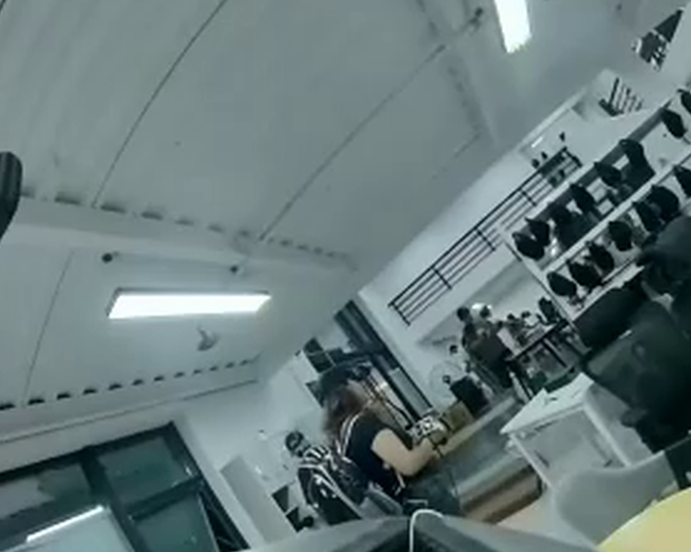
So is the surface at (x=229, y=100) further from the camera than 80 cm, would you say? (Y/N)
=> Y
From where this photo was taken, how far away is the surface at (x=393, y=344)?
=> 804.6 cm
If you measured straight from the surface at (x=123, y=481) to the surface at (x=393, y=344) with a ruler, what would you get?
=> 599.3 cm
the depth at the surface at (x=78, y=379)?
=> 265.6 cm
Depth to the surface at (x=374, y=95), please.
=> 233.1 cm
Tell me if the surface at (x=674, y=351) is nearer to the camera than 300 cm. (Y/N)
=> Y
